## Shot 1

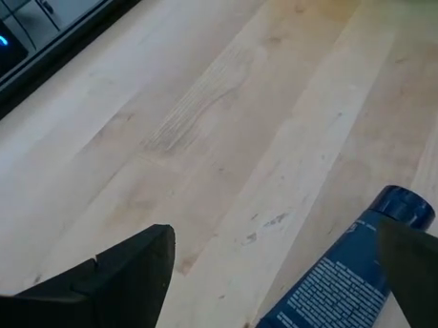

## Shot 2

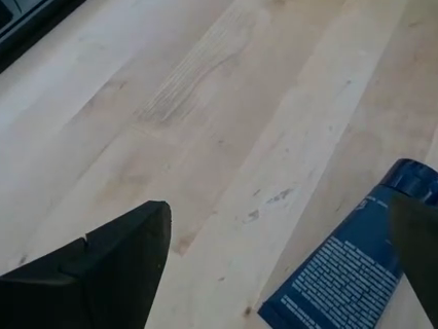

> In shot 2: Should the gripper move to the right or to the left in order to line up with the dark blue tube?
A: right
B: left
A: right
